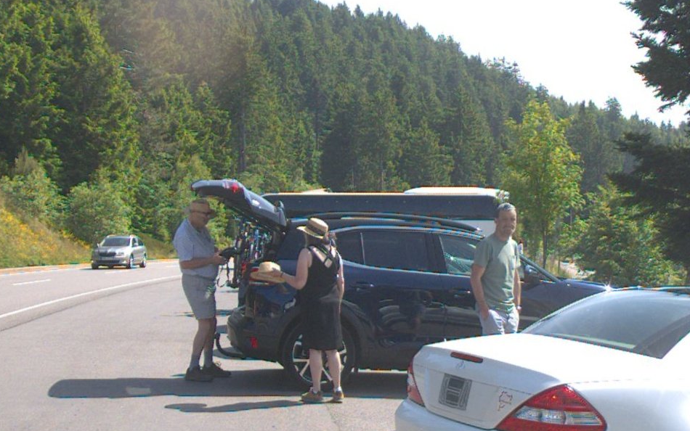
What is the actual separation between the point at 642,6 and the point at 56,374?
13.9 metres

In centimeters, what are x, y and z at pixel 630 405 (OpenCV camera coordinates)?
(132, 84, 539)

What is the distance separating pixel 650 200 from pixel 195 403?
12.3 meters

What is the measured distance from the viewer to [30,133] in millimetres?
77361

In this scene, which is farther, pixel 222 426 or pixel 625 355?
pixel 222 426

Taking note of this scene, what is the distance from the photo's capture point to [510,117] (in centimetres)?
2715

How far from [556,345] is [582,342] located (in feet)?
0.42

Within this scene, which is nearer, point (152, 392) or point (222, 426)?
point (222, 426)

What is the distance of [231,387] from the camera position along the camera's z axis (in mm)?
11483

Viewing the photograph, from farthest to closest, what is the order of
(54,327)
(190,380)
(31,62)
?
(31,62), (54,327), (190,380)

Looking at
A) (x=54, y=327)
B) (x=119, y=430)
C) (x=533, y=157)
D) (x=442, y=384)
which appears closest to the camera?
(x=442, y=384)

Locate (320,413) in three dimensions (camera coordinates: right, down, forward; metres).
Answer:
(-0.20, 1.59, 9.88)

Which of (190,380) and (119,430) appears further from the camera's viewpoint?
(190,380)

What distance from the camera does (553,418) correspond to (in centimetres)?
538

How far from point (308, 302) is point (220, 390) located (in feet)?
4.50

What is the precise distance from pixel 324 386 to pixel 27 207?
5827 cm

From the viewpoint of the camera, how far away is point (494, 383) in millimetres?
5727

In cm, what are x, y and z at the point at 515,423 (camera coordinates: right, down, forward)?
(81, 94, 554)

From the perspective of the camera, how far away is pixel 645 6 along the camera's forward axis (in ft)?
71.3

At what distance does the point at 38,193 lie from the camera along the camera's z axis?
65.7m

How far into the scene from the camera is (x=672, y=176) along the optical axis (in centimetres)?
2002

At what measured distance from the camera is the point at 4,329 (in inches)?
685

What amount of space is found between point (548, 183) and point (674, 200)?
6.12 metres
